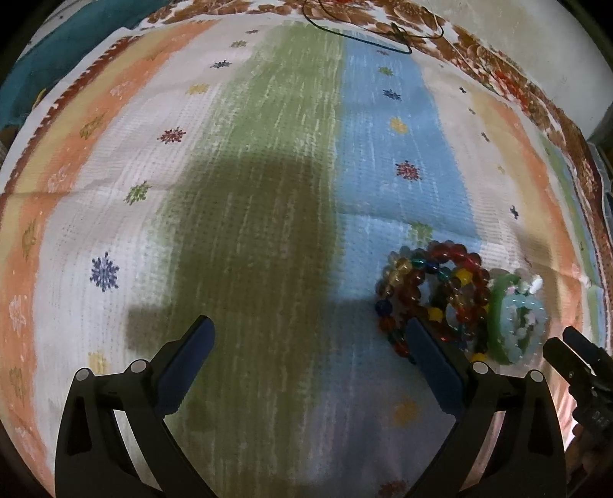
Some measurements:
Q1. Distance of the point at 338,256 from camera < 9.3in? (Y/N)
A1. Y

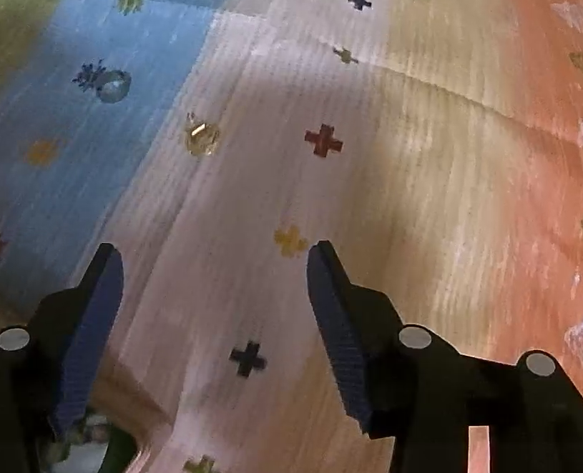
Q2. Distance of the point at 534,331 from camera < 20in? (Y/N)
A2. Y

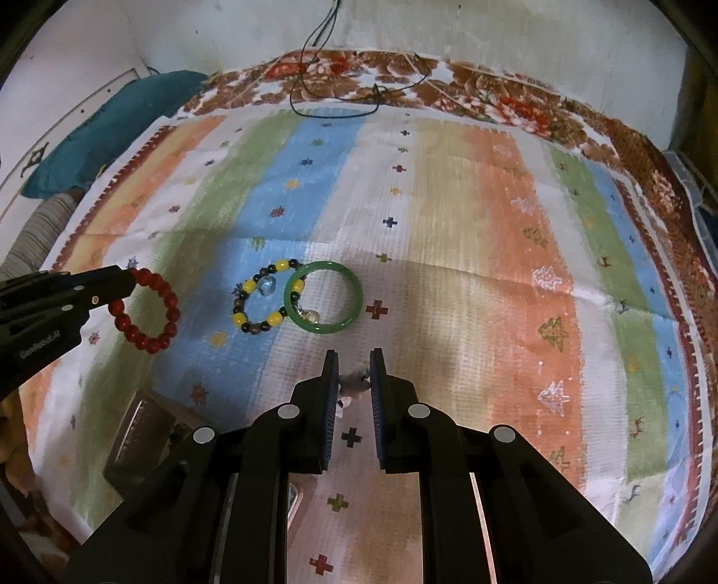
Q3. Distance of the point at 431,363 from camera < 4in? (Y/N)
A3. N

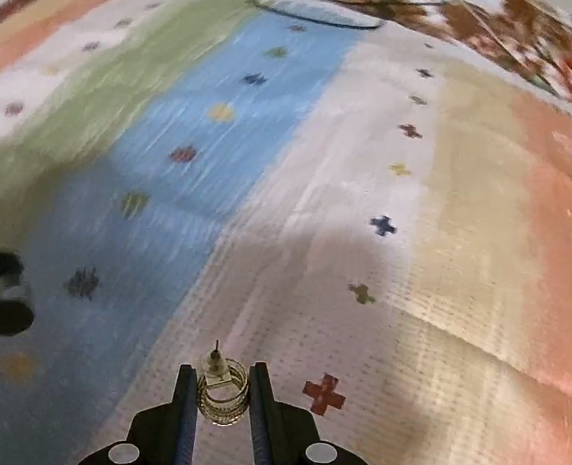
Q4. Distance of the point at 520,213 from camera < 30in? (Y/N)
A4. Y

